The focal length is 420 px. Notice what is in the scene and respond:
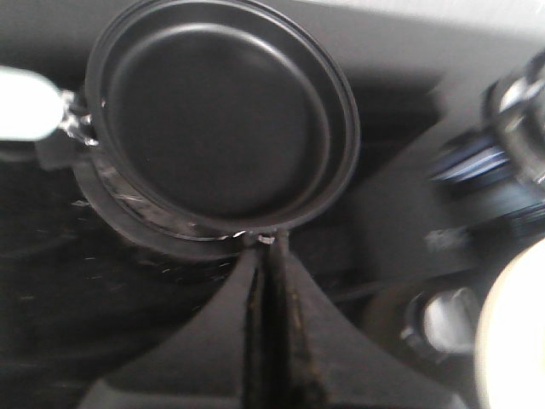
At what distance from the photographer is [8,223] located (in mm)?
274

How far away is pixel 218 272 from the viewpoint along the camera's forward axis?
0.991ft

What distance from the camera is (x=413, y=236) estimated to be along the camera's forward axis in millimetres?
363

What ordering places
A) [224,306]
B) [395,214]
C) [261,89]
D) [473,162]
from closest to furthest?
[224,306]
[261,89]
[395,214]
[473,162]

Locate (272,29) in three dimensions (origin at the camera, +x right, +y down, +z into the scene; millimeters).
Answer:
(0, -113, 304)

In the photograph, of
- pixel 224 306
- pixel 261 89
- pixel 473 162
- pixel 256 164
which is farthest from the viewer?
pixel 473 162

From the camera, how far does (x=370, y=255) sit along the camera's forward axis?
34.5 centimetres

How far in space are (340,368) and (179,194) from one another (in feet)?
0.630

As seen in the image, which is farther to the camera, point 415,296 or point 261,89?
point 415,296

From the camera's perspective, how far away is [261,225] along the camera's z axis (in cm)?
23.7

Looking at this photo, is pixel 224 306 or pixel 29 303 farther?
pixel 29 303

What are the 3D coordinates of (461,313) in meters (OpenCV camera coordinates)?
(0.143, 0.098, 0.320)

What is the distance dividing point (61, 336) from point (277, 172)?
6.58 inches

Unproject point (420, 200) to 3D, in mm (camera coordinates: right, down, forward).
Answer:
(133, 14, 380)

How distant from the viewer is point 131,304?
277 millimetres

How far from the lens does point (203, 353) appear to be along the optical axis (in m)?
0.067

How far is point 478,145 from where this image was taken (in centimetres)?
40.5

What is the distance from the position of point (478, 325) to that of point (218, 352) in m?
0.299

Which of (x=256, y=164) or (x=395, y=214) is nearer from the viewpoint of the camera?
(x=256, y=164)

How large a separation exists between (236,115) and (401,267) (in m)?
0.187

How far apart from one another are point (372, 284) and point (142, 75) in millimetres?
231

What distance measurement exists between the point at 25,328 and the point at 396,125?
1.116 ft

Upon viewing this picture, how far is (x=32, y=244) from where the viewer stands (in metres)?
0.274
